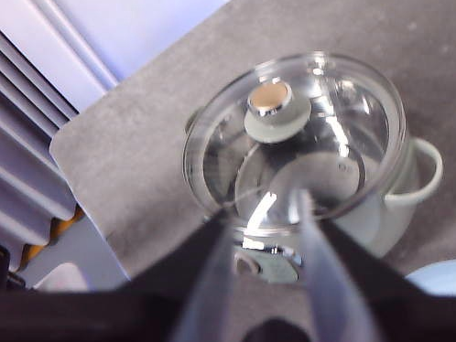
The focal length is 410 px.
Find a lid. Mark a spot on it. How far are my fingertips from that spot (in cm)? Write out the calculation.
Where the fingertips would meet: at (269, 213), depth ≈ 13.4 cm
Lid: at (298, 126), depth ≈ 38.8 cm
Ahead = object depth - fingertip depth = 38.8 - 13.4 = 25.4 cm
Right of the fingertips ≈ 2.6 cm
Down from the fingertips ≈ -3.3 cm
Total distance = sqrt(ahead^2 + right^2 + down^2) = sqrt(25.4^2 + 2.6^2 + (-3.3)^2) = 25.7 cm
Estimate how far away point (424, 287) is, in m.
0.404
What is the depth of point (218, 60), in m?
0.788
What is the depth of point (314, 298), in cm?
11.0
